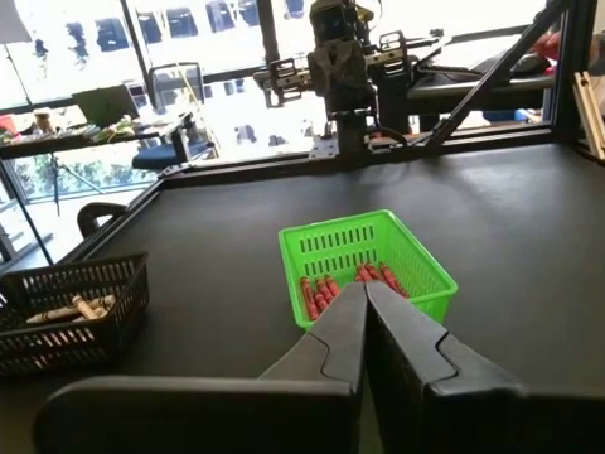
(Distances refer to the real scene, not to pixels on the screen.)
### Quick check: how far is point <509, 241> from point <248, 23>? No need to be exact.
3.1 m

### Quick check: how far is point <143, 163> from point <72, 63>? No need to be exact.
1.1 m

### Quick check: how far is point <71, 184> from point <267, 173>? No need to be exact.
3.2 m

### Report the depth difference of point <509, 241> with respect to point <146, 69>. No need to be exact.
-2.7 m

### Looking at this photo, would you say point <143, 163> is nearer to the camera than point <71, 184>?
yes

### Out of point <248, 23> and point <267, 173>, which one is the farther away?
point <248, 23>

